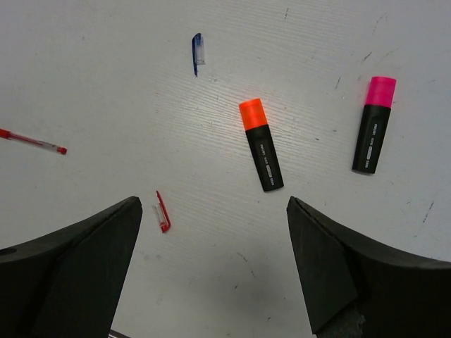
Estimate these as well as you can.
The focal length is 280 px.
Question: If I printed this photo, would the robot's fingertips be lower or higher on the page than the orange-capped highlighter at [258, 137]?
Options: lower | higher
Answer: lower

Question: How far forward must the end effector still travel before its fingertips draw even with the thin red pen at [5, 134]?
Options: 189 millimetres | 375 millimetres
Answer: 189 millimetres

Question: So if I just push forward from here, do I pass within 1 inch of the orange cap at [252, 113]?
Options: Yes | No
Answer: No

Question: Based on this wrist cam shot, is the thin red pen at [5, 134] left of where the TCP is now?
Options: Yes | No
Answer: Yes

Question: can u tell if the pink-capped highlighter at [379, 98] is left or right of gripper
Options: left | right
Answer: right

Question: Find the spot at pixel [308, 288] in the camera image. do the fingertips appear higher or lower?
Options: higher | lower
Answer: higher

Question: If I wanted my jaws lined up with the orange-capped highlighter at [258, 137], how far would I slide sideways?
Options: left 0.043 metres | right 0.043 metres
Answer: right 0.043 metres

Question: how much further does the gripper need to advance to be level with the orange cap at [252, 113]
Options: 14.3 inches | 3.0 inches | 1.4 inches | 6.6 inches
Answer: 6.6 inches

